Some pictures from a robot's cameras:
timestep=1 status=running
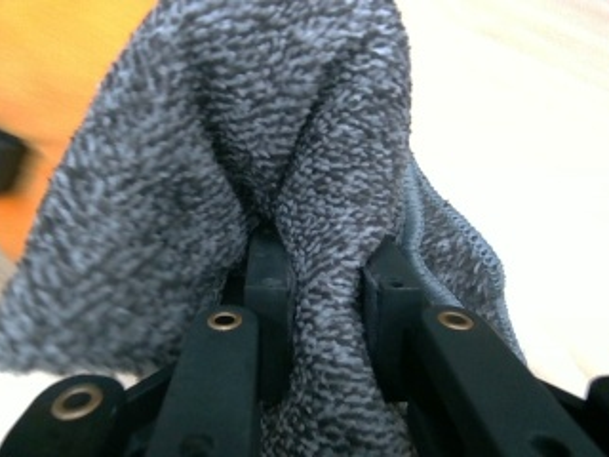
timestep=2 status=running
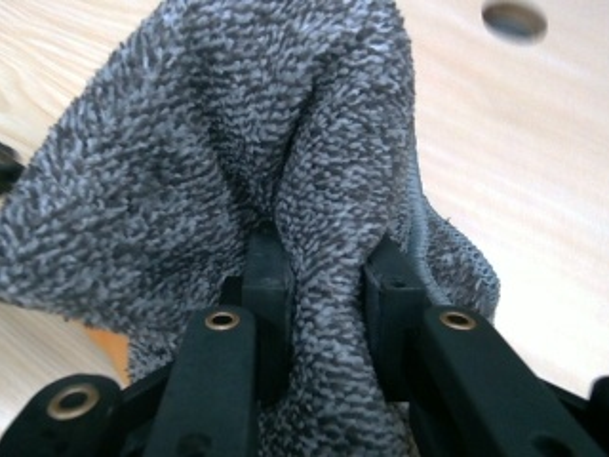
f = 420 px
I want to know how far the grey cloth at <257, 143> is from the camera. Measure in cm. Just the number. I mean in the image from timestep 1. 8.3
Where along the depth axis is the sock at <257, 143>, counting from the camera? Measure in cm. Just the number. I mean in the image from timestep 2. 8.6
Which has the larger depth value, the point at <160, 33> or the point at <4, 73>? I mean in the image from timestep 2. point at <4, 73>
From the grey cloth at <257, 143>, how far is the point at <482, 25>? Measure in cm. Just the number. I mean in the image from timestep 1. 24.6
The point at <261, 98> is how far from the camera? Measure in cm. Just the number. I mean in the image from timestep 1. 7.9
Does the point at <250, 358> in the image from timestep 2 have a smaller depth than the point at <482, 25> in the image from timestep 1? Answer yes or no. yes
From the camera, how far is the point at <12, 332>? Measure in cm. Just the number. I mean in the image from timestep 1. 7.7
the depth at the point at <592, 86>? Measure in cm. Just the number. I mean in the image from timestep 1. 25.7
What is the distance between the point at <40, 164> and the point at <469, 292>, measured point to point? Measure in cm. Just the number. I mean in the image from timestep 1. 12.2
